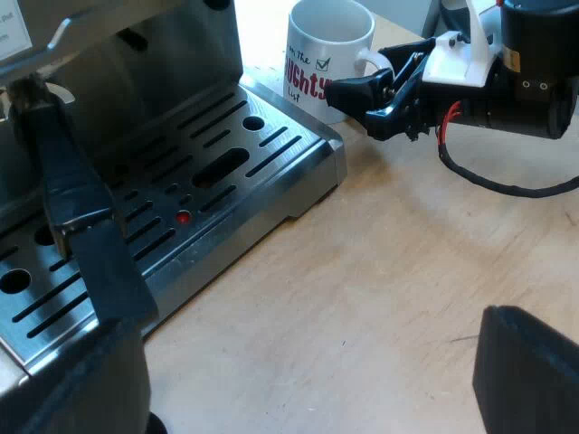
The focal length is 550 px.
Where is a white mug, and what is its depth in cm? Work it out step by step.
Location: (326, 54)
Opposite edges: (286, 61), (388, 61)
Apparent size = 388 - 286 = 102 px
Real size ≈ 9.9 cm
Depth = focal length * real size / apparent size = 550 * 9.9 / 102 = 53.4 cm
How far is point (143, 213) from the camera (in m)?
0.398
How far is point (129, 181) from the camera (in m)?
0.416
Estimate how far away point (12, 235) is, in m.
0.375
